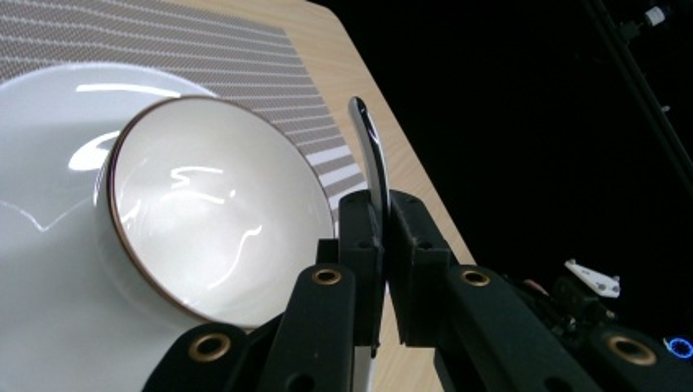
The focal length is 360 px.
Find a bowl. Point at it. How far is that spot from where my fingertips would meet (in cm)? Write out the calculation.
Where the fingertips would meet: at (378, 216), depth ≈ 11.2 cm
Bowl: at (213, 221), depth ≈ 20.7 cm
Ahead = object depth - fingertip depth = 20.7 - 11.2 = 9.5 cm
Right of the fingertips ≈ -8.8 cm
Down from the fingertips ≈ 0.9 cm
Straight-line distance = √(ahead² + right² + down²) = √(9.5² + (-8.8)² + 0.9²) = 13.0 cm
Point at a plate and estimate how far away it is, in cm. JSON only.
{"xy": [82, 343], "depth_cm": 14.7}
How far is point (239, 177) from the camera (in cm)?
20.5
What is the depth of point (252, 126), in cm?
19.5
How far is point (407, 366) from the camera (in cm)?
31.3
